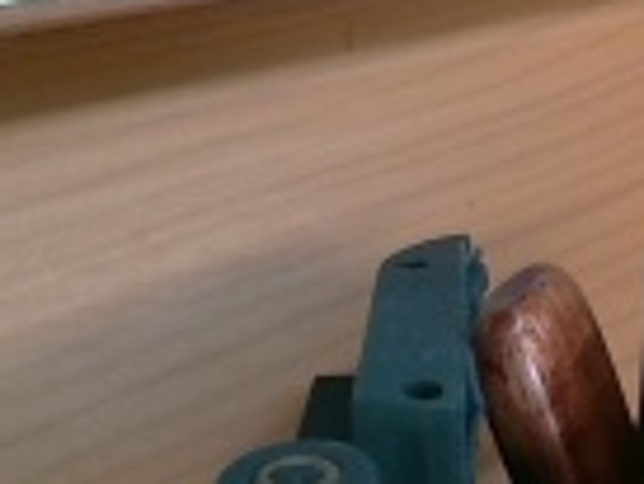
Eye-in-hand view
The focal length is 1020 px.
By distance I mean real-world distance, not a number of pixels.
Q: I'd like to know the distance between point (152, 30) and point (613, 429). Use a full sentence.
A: The distance from point (152, 30) to point (613, 429) is 2.4 inches.
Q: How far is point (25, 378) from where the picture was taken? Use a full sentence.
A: From the lens, point (25, 378) is about 4.0 inches away.
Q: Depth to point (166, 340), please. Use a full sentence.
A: From where the picture was taken, point (166, 340) is about 4.2 inches away.
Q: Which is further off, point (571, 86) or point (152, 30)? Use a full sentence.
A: Of point (571, 86) and point (152, 30), the more distant from the viewpoint is point (571, 86).
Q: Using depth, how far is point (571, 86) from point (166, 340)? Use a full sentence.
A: The vector from point (571, 86) to point (166, 340) has a length of 2.5 inches.
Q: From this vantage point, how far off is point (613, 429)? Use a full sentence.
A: The estimated depth of point (613, 429) from the camera is 3.4 inches.
